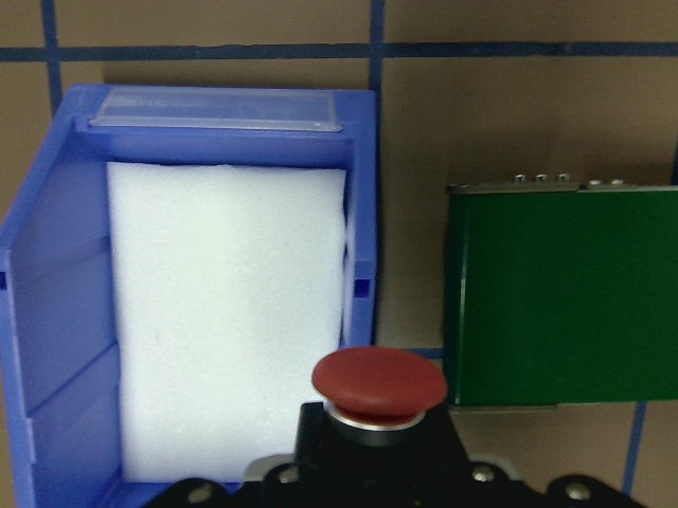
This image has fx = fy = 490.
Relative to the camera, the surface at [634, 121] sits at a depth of 38 centimetres.
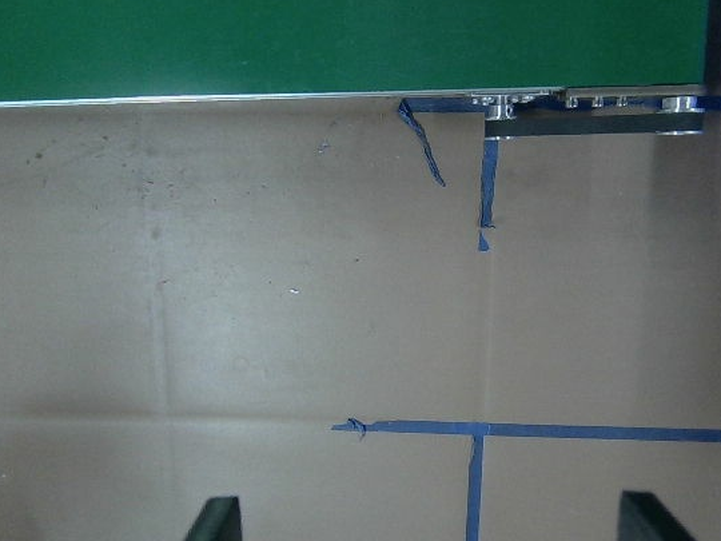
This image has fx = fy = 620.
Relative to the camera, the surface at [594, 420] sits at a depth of 46 centimetres.
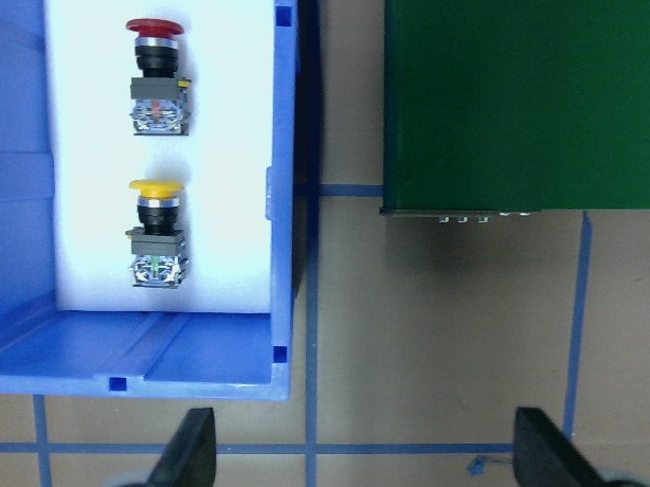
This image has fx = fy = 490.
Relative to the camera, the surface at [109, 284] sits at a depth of 38 centimetres.
